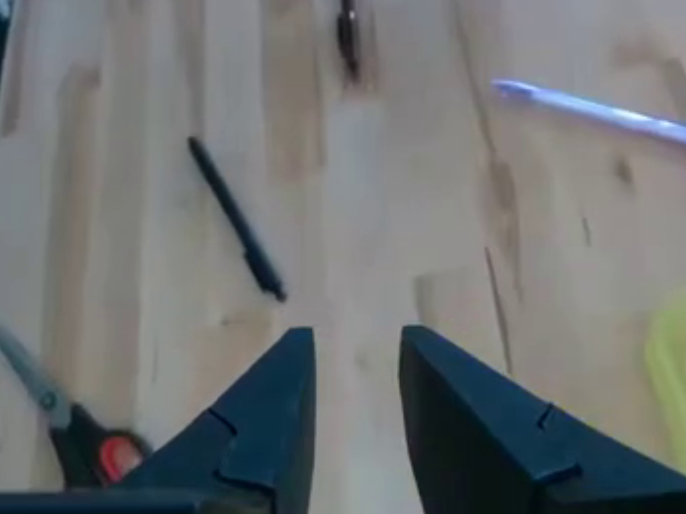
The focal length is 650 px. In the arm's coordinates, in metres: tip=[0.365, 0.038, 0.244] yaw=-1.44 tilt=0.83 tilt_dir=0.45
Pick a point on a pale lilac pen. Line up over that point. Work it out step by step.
Pale lilac pen: at (679, 133)
Where the gripper would land: (488, 476)
Offset right in the image ≈ 0.123 m
Offset up in the image ≈ 0.178 m
Image right, in the arm's axes = (cos(yaw), sin(yaw)) = (cos(-1.44), sin(-1.44)) = (0.130, -0.991)
Image up, in the arm's axes = (-sin(yaw), cos(yaw)) = (0.991, 0.130)
Move = offset right × image right + offset up × image up = 0.123 × (0.130, -0.991) + 0.178 × (0.991, 0.130) = (0.192, -0.099) m
Goal = tip + move = (0.365, 0.038) + (0.192, -0.099) = (0.557, -0.061) m
Distance to move = √(0.192² + (-0.099)²) = 0.216 m
Lined up before the move (within 0.02 m)? 0.216 ≥ 0.02, so no
